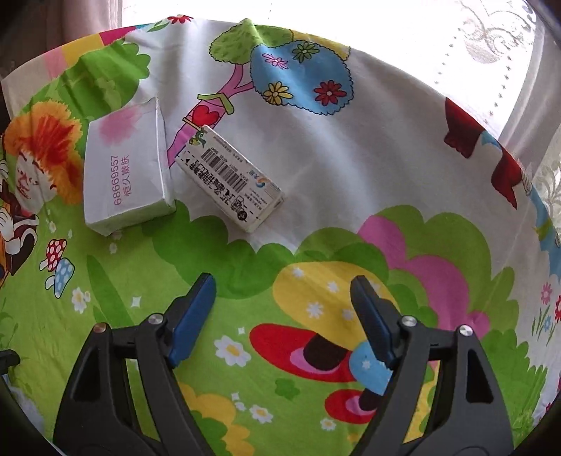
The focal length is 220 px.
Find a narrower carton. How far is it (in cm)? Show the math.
Pixel: (230, 179)
Edges: (210, 196), (247, 159)
Size in the image = sqrt((247 - 210)**2 + (196 - 159)**2) = 52 px
Real size ~ 3.2 cm
Depth = focal length * real size / size in the image = 220 * 3.2 / 52 = 13.5 cm
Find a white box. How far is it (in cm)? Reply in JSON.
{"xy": [126, 168], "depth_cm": 11.2}
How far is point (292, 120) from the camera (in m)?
0.14
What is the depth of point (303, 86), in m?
0.15
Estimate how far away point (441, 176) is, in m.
0.12
